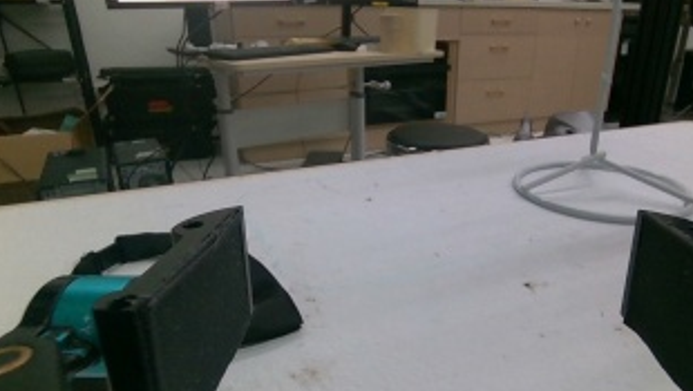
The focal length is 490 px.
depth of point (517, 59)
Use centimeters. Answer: 291cm
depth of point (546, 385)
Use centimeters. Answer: 18cm
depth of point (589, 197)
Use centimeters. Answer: 37cm
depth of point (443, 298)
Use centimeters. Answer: 24cm
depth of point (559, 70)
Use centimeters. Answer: 302cm
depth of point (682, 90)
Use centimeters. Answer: 315cm
